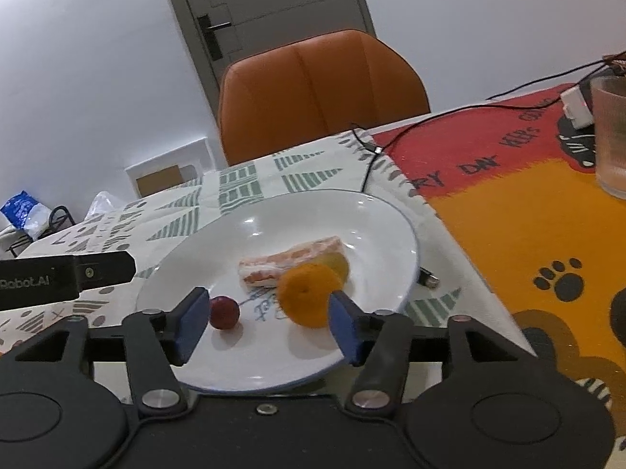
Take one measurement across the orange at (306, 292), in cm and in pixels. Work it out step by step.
True size ≈ 4.1 cm
Edges: (295, 322), (318, 263)
Size in pixels = √((318 − 295)² + (322 − 263)²) = 63 px
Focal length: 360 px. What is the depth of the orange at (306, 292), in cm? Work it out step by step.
Distance = focal length × true size ÷ size in pixels = 360 × 4.1 ÷ 63 = 23.4 cm
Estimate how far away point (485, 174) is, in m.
0.33
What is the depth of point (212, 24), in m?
1.51
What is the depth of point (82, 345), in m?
0.07
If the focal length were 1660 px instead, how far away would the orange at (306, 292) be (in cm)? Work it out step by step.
Distance = focal length × true size ÷ size in pixels = 1660 × 4.1 ÷ 63 = 108.0 cm
